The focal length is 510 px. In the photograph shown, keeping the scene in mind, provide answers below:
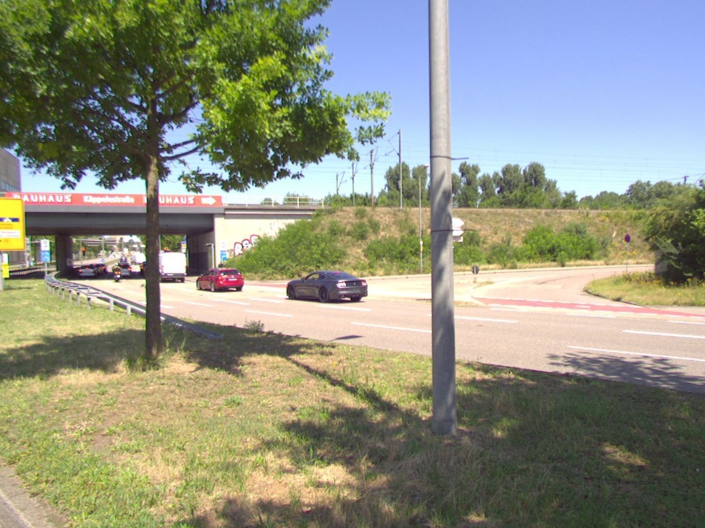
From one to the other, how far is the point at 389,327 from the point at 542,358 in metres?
5.47

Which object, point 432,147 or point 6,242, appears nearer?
point 432,147

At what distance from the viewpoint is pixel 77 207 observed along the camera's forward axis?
47.4m

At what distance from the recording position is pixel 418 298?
79.5 feet

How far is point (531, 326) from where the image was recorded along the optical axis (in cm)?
1298

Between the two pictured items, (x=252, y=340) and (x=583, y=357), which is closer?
(x=583, y=357)

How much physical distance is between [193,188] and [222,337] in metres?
4.17

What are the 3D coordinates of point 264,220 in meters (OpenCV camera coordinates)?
(-8.82, -4.24, 51.89)

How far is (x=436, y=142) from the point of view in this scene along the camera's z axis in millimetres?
3987

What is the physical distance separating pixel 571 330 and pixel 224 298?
64.1 ft

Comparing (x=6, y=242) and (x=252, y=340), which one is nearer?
(x=252, y=340)

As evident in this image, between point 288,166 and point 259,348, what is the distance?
10.4ft

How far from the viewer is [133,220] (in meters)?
50.6

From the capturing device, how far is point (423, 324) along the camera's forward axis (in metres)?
13.7

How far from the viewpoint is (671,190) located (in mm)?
26317

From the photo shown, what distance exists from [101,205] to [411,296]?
34661 mm

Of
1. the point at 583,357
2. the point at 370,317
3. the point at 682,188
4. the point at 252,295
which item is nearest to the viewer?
the point at 583,357

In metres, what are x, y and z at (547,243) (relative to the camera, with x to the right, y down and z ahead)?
(19.66, -1.99, 50.26)

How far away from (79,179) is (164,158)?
121cm

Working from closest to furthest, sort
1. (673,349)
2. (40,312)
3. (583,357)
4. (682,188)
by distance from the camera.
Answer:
1. (583,357)
2. (673,349)
3. (40,312)
4. (682,188)

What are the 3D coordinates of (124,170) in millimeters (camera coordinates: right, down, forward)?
(-3626, -1436, 8281)

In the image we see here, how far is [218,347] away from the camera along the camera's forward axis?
919 cm

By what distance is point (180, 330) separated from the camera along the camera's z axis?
11.3 m
